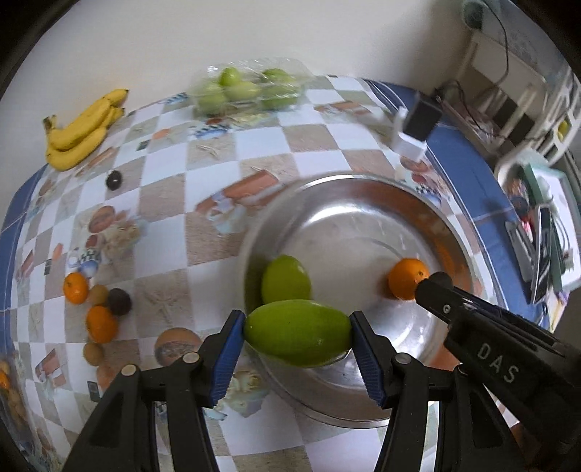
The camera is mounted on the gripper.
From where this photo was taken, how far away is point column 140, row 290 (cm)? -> About 18.3 centimeters.
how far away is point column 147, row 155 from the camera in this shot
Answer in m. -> About 0.246 meters.
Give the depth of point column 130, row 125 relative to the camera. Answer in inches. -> About 11.1 inches.
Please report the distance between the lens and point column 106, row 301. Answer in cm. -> About 16.5 centimeters.
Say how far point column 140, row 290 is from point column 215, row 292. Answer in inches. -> About 3.3 inches.
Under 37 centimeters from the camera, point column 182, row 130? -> Yep.
